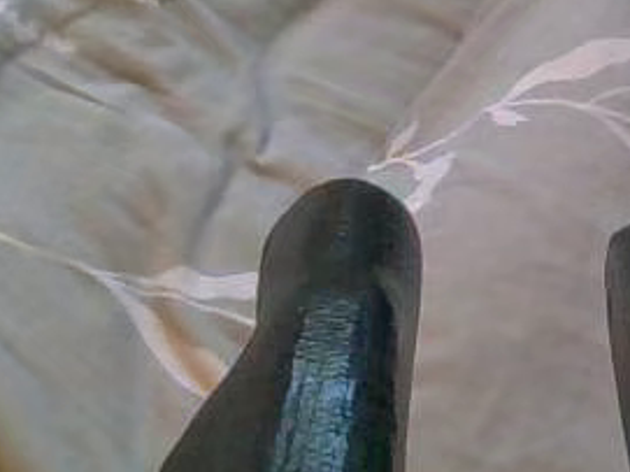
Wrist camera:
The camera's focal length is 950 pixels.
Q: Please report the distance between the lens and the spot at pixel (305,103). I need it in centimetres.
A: 45.0 cm
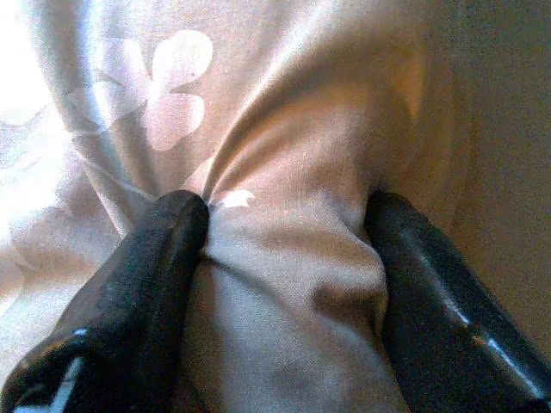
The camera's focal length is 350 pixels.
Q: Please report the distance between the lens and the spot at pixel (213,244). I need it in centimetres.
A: 8.3 cm
